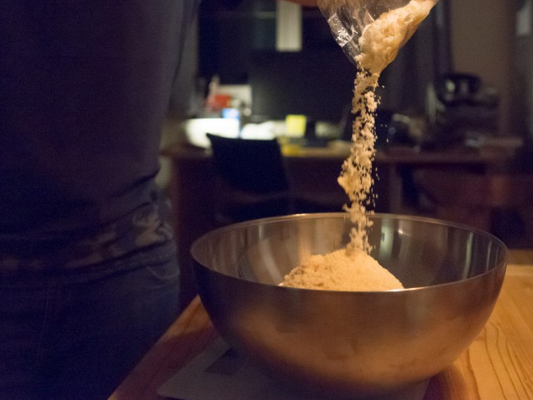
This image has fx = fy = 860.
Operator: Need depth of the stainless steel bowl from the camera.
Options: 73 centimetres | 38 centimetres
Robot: 73 centimetres
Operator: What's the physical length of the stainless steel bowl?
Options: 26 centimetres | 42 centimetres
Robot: 26 centimetres
